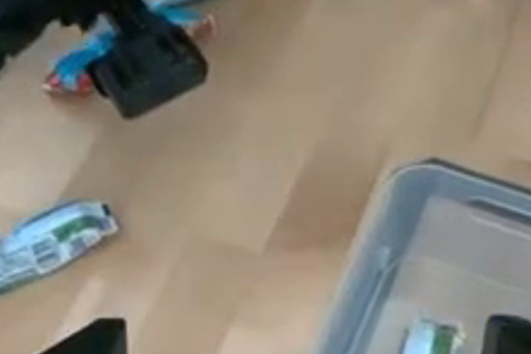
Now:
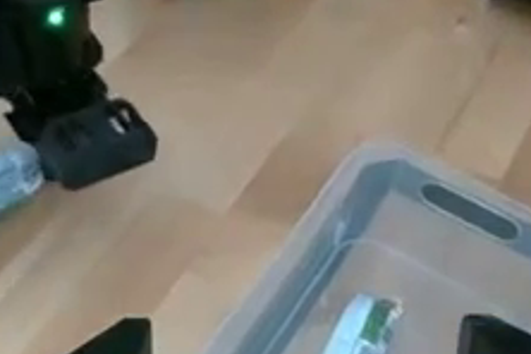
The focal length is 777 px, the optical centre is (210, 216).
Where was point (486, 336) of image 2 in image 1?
on the gripper
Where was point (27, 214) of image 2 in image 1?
[59, 283]
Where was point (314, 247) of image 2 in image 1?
[361, 275]
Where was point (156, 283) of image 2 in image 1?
[205, 342]
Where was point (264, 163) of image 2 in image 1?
[293, 190]
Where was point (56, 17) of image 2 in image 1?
moved
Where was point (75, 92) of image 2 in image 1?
moved
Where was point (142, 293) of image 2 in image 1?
out of view
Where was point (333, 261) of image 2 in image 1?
[383, 287]
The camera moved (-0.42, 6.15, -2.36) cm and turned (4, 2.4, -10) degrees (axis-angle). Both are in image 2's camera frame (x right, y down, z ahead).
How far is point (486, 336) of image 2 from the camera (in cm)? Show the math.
Same point in image 1: it moves with the camera, so can't triangulate
Depth ≈ 9.6 cm
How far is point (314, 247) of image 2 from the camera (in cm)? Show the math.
Same point in image 1: (361, 275)
Lens distortion: small
Without the rotation = (361, 275) rotated by (-4, -2.4, 10) degrees = (312, 352)
Shift in y = 352 - 247 = 105 px
Pixels from centre = 352 - 216 = 136 px
Depth = (focal length * move down - pixels from centre * move ahead) / shift = (777 * 6.15 - 136 * (-2.36)) / 105 = (4778.55 - (-320.96)) / 105 = 5099.51 / 105 = 48.6 cm
